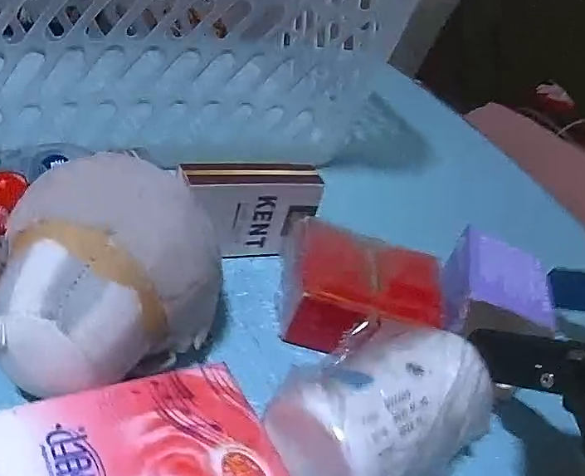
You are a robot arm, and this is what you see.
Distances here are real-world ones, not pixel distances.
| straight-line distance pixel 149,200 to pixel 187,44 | 102 millimetres |
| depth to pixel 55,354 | 143 millimetres |
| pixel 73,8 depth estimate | 211 millimetres |
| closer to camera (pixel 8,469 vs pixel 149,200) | Pixel 8,469 |
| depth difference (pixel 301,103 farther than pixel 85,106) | 48 millimetres |
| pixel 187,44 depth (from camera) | 244 millimetres |
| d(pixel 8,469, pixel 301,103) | 219 millimetres |
